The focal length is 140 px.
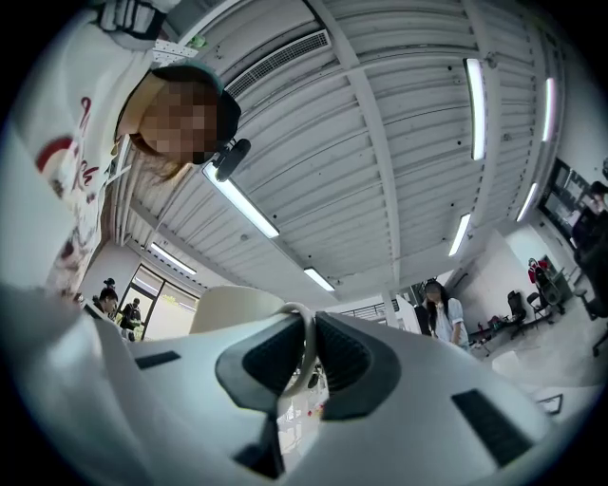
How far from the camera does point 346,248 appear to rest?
111.89 inches

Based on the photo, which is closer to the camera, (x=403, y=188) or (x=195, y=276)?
(x=403, y=188)

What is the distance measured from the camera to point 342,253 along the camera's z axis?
298.0 cm

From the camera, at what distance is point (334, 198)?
203.6 centimetres

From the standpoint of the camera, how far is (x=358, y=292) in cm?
447.2

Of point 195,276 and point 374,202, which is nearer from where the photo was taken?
point 374,202

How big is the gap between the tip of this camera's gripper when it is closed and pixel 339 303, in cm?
525.7

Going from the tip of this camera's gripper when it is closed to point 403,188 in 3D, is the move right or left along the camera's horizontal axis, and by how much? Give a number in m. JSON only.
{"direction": "right", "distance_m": 1.450}

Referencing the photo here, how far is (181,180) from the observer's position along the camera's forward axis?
1.70 m

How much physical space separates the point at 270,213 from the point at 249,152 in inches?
37.20

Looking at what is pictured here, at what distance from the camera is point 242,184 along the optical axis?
184.0 centimetres

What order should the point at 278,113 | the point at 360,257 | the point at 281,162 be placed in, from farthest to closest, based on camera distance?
the point at 360,257 > the point at 281,162 > the point at 278,113

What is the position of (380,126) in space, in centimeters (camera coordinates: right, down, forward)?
(75.6, -119.7, 114.7)

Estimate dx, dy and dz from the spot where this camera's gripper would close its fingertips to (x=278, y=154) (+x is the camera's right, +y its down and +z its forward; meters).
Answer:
(-0.338, -1.127, 1.462)

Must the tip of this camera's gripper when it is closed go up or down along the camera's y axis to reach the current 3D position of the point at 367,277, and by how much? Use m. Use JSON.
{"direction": "down", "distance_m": 0.941}

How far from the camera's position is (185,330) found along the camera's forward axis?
3476 millimetres

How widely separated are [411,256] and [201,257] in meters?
5.13

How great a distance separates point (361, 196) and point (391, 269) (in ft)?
8.42

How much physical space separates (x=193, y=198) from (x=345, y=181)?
239.3 centimetres

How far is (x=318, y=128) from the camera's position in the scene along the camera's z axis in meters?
1.36

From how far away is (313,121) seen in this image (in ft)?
4.25

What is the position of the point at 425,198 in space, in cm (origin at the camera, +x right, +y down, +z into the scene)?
(196.8, -72.8, 194.6)

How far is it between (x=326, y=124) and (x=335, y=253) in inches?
90.56

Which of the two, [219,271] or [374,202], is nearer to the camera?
[374,202]

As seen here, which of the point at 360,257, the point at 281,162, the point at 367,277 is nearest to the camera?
the point at 281,162

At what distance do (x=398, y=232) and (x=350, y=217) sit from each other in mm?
908

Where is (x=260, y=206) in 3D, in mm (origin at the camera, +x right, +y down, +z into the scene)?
(-713, -552, 2110)
